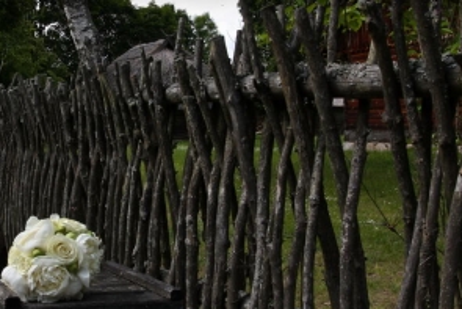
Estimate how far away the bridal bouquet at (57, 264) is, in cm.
318.8
